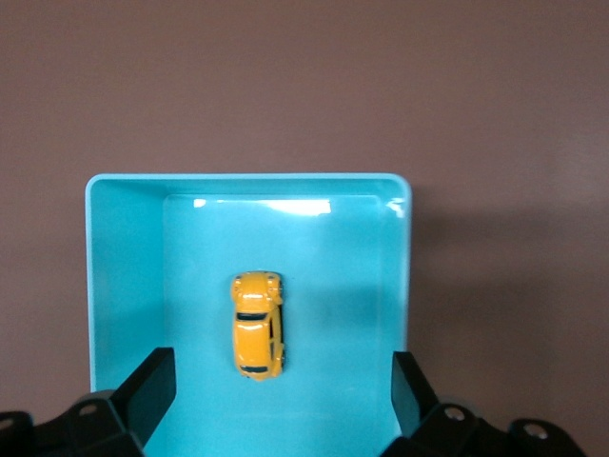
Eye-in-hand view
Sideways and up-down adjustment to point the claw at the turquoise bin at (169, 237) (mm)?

131 millimeters to the left; 38 millimeters up

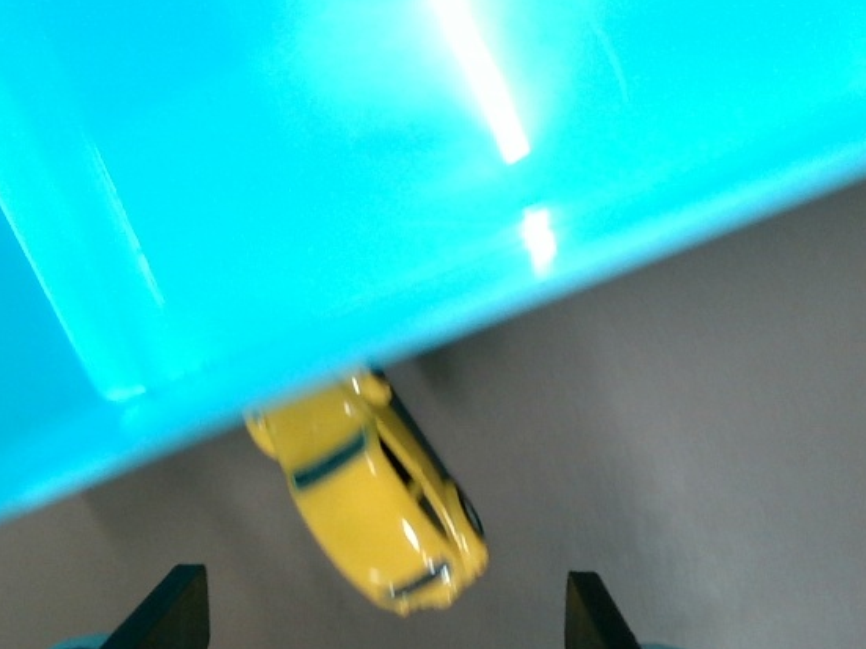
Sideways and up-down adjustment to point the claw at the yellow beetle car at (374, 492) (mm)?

6 millimeters to the left; 22 millimeters up

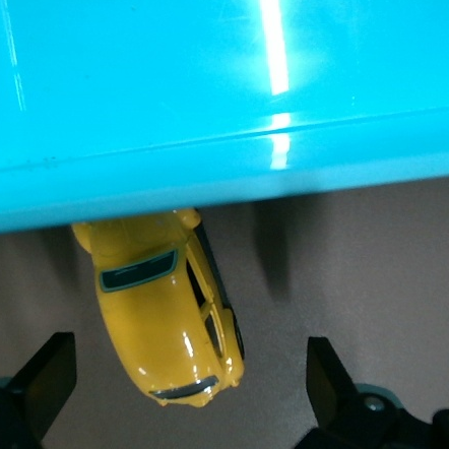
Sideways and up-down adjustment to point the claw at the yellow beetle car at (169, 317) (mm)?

6 millimeters to the left; 26 millimeters up

